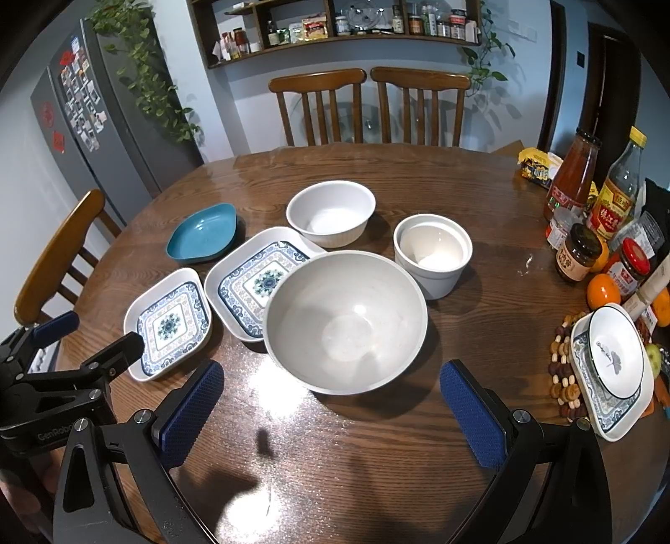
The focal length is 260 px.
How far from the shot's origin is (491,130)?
1.010m

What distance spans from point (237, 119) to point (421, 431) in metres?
1.628

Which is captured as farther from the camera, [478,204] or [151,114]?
[151,114]

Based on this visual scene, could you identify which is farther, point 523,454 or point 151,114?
point 151,114

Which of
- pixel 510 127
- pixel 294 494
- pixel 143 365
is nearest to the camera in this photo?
pixel 294 494

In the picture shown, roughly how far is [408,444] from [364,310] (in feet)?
0.467

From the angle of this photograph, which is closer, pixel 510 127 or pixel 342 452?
pixel 342 452

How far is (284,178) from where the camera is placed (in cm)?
48.2

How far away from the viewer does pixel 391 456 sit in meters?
0.188

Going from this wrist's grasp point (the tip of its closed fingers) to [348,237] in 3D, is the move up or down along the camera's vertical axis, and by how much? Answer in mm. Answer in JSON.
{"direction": "up", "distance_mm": 97}

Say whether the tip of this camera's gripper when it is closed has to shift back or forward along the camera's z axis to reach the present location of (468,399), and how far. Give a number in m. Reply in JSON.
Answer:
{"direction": "back", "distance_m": 0.048}

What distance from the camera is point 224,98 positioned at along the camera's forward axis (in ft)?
3.425

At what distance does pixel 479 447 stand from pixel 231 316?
0.287m

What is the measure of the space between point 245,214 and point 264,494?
418mm

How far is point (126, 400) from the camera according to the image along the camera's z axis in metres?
0.238

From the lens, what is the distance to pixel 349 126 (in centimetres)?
114.3

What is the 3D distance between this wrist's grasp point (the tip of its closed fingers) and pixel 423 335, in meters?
0.096

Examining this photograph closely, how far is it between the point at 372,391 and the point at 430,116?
4.067ft

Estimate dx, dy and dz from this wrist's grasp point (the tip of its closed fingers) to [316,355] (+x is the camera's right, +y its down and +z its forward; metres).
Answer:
(-0.016, 0.030, 0.115)

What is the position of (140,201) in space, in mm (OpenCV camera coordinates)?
(-1026, -459, 1044)

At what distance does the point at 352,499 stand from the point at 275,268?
0.283 metres

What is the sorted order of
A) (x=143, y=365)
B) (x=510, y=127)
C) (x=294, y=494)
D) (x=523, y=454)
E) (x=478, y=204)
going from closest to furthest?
(x=523, y=454)
(x=294, y=494)
(x=143, y=365)
(x=478, y=204)
(x=510, y=127)

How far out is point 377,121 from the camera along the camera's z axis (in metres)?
1.122

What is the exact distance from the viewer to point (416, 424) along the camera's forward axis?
202 mm

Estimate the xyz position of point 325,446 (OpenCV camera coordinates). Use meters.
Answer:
(-0.006, 0.144, 0.202)

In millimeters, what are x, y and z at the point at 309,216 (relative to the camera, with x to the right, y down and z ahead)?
(-33, -103, 367)

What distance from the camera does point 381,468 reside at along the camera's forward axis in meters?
0.183
